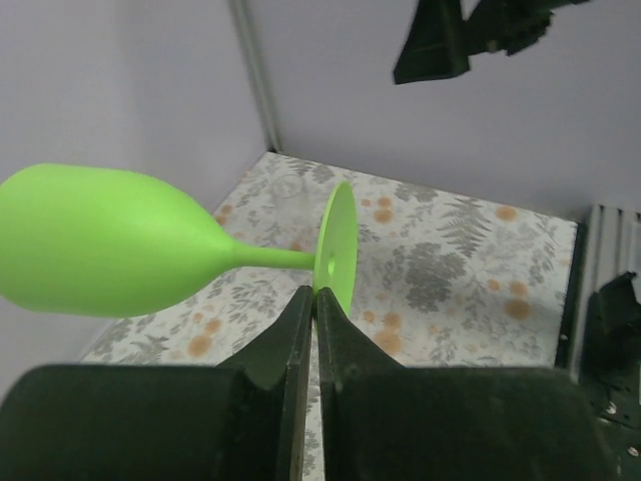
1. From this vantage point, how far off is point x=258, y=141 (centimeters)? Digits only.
98.6
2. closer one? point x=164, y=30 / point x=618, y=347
point x=618, y=347
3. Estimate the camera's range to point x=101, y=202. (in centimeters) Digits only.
16.4
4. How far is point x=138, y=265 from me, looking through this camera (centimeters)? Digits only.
16.3
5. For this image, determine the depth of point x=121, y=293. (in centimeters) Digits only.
16.5
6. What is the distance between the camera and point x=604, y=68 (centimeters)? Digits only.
58.0
